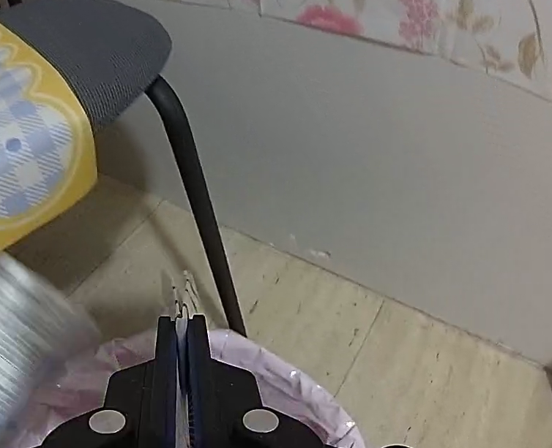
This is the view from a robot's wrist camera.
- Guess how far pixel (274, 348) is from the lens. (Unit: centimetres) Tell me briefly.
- Depth: 66.5 centimetres.
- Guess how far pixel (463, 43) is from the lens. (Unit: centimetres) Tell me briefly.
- Depth: 41.9 centimetres.
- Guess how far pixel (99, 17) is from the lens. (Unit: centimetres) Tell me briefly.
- Depth: 34.8 centimetres.
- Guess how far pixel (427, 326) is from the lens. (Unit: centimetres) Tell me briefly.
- Depth: 69.9 centimetres.
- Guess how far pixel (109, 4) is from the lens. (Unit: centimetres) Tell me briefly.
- Depth: 37.3 centimetres.
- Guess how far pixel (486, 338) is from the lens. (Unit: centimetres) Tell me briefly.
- Depth: 66.9 centimetres.
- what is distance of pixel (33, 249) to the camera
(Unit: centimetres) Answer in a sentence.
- Its depth is about 76.7 centimetres.
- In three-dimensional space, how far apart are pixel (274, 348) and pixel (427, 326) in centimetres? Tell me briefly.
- Around 25.3 centimetres, point to point.
